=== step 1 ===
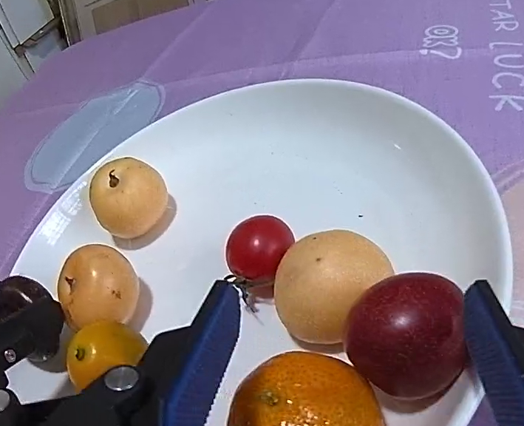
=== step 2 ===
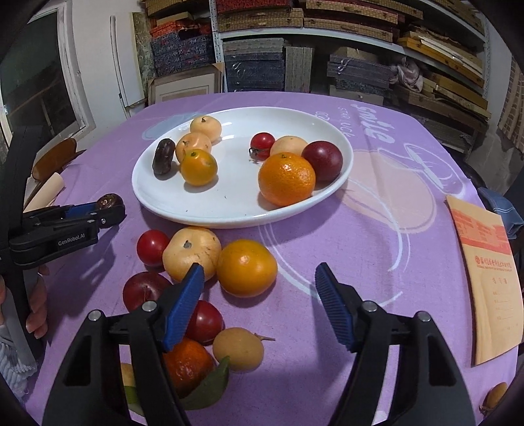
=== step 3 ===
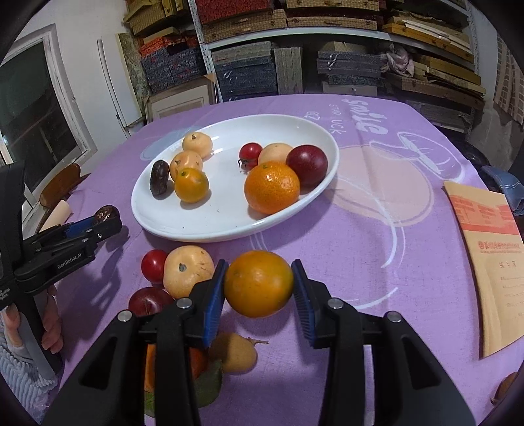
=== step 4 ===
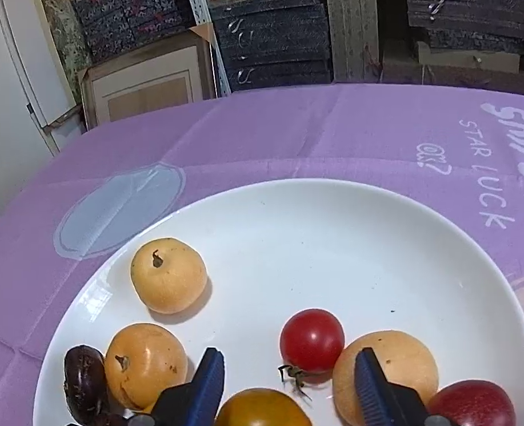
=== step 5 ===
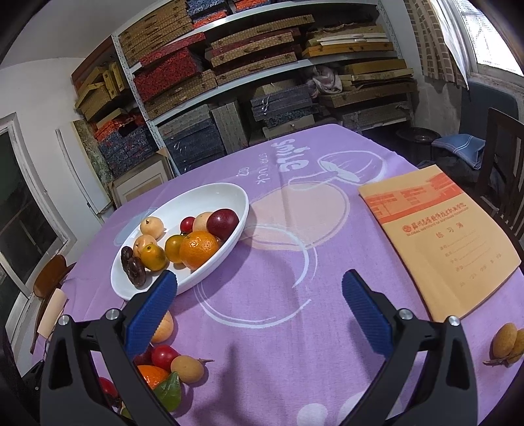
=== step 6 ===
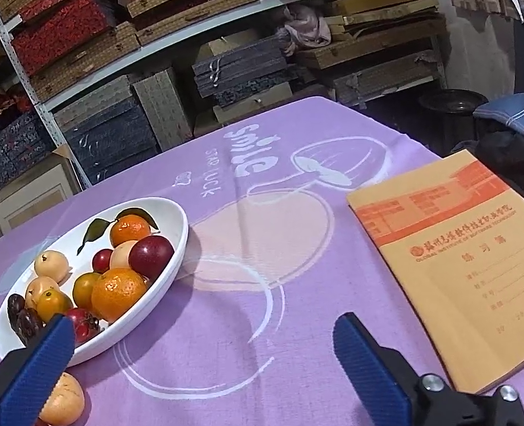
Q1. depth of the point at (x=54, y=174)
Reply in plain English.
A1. It's about 1194 mm away.

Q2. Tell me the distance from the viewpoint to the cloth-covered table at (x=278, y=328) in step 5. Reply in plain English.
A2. The cloth-covered table at (x=278, y=328) in step 5 sits about 153 mm away.

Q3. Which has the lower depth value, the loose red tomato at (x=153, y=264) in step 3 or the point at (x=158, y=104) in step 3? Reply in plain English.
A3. The loose red tomato at (x=153, y=264) in step 3, by the look of it.

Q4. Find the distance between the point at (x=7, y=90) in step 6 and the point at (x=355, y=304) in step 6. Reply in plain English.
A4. It comes to 2107 mm.

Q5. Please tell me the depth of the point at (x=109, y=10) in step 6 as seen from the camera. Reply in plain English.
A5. It's 1019 mm away.

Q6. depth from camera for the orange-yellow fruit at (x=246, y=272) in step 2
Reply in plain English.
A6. Estimated at 112 mm.

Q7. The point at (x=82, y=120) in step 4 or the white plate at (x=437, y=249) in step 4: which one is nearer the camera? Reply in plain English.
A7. The white plate at (x=437, y=249) in step 4 is nearer the lens.

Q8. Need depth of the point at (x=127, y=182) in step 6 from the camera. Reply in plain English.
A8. Its depth is about 599 mm.

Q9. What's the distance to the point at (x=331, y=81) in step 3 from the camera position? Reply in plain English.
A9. The point at (x=331, y=81) in step 3 sits about 950 mm away.

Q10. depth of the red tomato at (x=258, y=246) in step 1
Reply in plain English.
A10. 189 mm.

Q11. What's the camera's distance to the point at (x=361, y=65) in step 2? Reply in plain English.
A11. The point at (x=361, y=65) in step 2 sits about 823 mm away.

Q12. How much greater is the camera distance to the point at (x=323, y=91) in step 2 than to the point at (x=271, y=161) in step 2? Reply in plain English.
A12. by 922 mm

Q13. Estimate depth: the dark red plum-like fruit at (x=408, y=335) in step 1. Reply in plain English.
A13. The dark red plum-like fruit at (x=408, y=335) in step 1 sits about 124 mm away.

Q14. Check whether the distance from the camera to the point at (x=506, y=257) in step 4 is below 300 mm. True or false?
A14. True.

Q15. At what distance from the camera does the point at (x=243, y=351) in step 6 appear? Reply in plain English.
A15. I'd say 196 mm.

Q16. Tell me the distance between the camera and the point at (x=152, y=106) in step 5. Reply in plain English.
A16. Somewhere near 1088 mm.

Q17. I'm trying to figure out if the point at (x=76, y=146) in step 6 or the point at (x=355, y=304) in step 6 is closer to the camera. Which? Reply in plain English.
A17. The point at (x=355, y=304) in step 6 is closer to the camera.

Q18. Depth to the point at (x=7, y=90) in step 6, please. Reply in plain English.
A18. Depth: 1341 mm.

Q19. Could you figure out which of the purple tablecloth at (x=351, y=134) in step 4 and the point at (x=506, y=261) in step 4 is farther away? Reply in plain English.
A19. It's the purple tablecloth at (x=351, y=134) in step 4.

